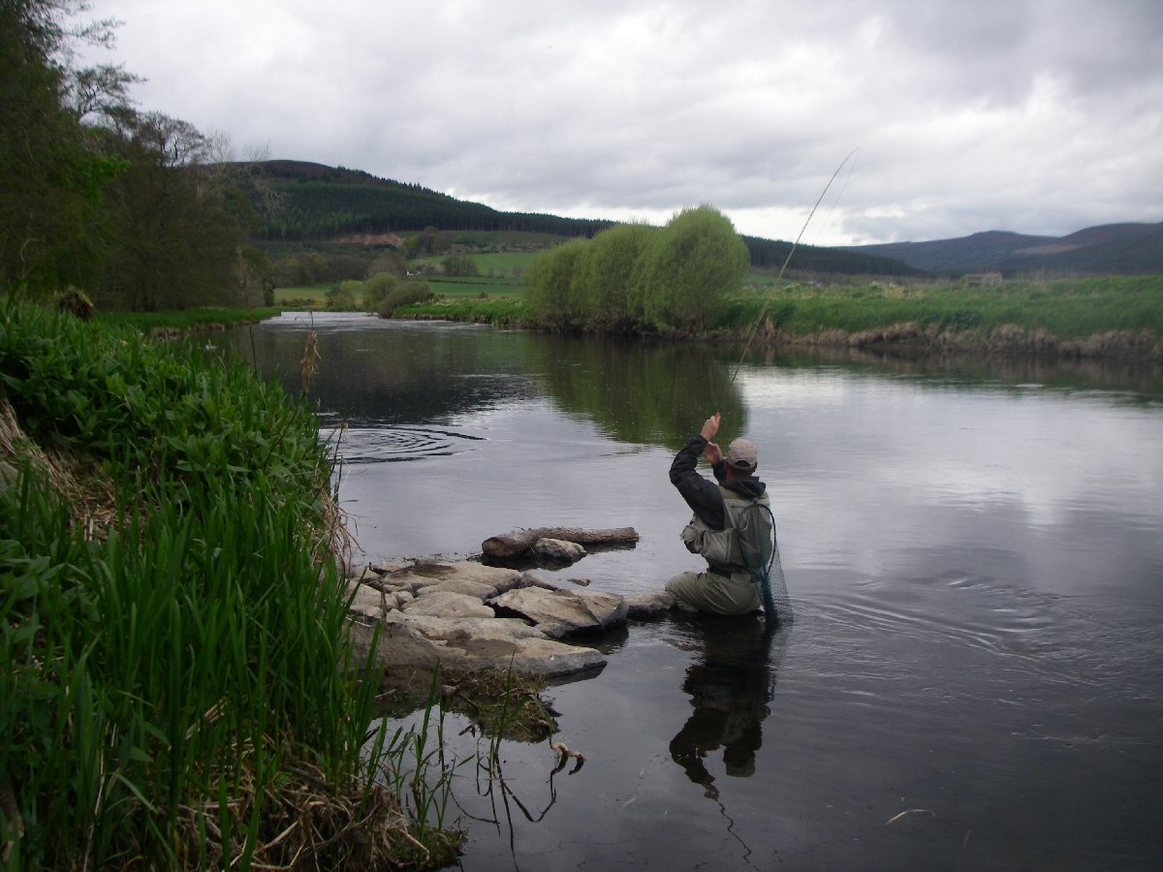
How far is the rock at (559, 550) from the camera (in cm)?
847.3
